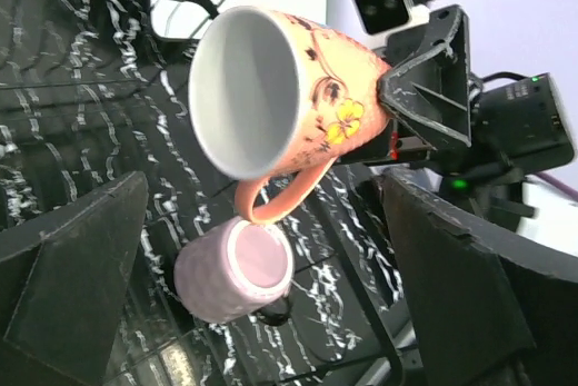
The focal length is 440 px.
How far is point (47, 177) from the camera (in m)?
0.420
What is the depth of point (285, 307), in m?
0.522
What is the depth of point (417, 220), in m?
0.119
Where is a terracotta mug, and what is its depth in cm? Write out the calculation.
Position in the image: (283, 99)
Edges: (207, 155), (345, 34)
Size in the image = √((345 − 207)² + (155 − 34)²) = 184 px
Actual size ≈ 9.1 cm
Depth = focal length × actual size ÷ size in the image = 440 × 9.1 ÷ 184 = 21.8 cm
